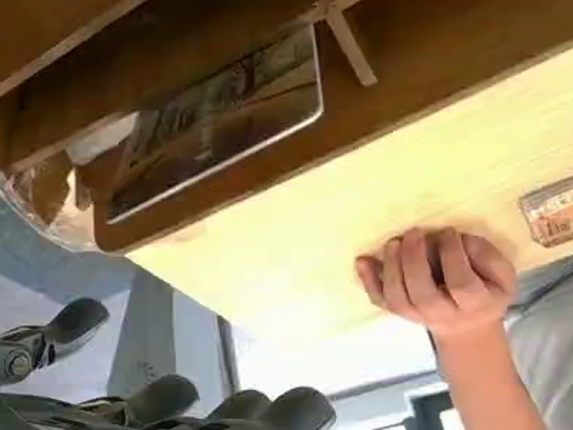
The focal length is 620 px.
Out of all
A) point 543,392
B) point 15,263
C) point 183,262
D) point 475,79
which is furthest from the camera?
point 15,263

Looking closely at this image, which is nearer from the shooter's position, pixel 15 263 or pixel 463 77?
pixel 463 77

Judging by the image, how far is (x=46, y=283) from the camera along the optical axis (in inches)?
72.97

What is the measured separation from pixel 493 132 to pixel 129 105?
0.981 feet

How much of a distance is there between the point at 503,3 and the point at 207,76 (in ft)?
0.242

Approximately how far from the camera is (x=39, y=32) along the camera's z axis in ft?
0.543

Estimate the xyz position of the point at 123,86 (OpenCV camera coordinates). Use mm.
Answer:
(-48, -38, 177)

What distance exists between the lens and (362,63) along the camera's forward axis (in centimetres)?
16.5

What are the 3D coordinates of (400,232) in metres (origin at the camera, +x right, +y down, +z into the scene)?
(0.084, 0.014, 0.502)

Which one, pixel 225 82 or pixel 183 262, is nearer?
pixel 225 82

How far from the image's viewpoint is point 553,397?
2.785 feet

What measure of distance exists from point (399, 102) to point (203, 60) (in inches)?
2.03

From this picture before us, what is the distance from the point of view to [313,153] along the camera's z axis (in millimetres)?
171

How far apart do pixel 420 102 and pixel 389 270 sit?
1.227ft

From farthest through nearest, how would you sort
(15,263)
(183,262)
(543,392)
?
1. (15,263)
2. (543,392)
3. (183,262)

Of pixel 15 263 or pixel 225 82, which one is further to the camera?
pixel 15 263

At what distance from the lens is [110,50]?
188 mm

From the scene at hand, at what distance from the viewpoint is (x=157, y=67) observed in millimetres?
174

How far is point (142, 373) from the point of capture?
1320 mm

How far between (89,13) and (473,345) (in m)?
0.497

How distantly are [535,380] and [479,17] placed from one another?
2.639 ft

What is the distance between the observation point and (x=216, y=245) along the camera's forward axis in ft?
1.506

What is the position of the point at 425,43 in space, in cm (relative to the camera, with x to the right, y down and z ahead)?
(3.4, -4.4, 17.0)
